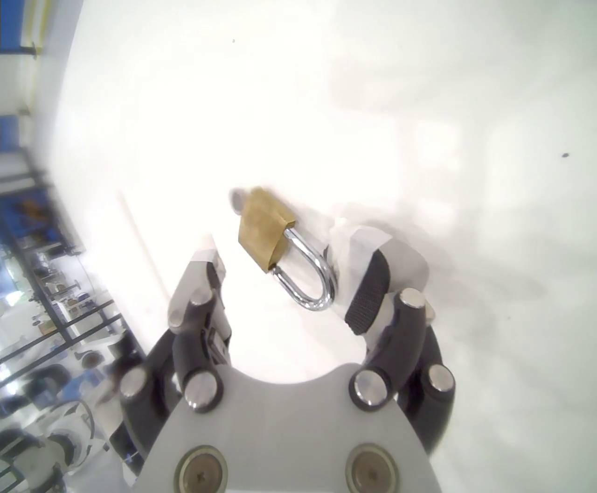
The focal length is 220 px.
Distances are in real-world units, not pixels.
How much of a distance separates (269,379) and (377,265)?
21.5 cm

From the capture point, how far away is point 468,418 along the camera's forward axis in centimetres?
11.7

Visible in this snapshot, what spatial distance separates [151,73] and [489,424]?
0.306 m

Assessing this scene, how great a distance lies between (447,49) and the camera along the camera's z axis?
68 mm

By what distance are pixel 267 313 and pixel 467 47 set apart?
19.2 cm

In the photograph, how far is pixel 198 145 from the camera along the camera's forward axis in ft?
0.502

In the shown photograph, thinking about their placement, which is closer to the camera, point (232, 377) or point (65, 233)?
point (232, 377)

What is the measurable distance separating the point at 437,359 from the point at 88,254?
2.272 ft

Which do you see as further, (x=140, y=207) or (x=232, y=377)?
(x=140, y=207)

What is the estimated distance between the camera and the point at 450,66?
69 millimetres

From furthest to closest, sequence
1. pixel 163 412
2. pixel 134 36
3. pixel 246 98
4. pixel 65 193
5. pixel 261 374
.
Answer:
pixel 65 193 > pixel 261 374 > pixel 134 36 > pixel 246 98 > pixel 163 412

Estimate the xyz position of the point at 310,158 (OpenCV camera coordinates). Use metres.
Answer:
(0.007, -0.038, 0.111)

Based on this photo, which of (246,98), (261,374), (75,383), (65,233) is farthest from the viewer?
(65,233)

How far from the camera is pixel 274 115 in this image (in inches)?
4.41

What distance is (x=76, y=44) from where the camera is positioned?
0.645 feet

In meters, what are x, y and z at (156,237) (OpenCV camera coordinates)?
(-0.160, 0.001, 0.253)

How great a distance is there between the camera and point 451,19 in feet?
0.209

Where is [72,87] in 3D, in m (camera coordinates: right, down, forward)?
(-0.259, -0.173, 0.234)

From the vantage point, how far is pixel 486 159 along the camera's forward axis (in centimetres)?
7.4

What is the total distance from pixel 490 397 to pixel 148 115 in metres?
0.291

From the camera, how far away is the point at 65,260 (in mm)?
2961

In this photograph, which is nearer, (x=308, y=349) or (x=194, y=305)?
(x=194, y=305)

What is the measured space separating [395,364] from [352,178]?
0.248 feet
